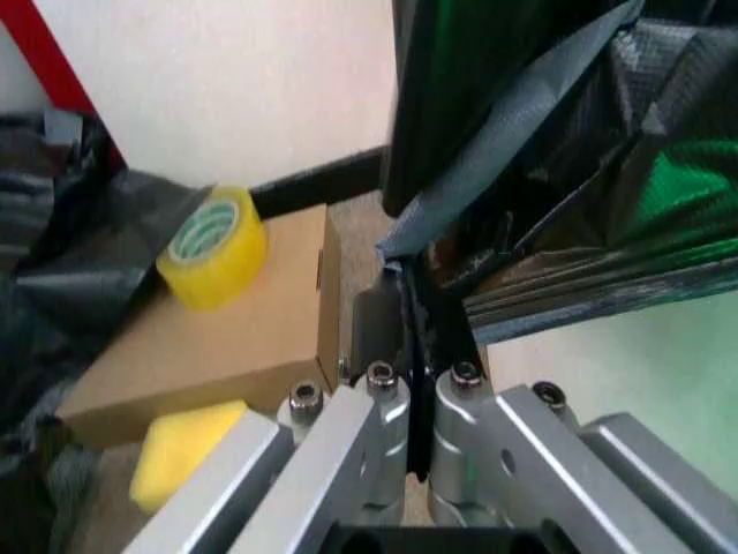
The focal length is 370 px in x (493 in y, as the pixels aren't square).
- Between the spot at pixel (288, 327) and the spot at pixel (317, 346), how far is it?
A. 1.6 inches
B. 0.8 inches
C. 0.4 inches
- A
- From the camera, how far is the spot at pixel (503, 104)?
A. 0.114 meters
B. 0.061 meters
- A
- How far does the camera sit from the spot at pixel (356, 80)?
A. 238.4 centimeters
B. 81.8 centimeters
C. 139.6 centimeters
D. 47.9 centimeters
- D
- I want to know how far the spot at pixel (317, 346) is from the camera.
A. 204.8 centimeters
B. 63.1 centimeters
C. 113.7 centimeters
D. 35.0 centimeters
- D
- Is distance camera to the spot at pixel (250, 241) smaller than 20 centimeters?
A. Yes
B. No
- B
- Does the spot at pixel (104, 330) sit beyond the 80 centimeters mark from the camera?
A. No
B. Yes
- A
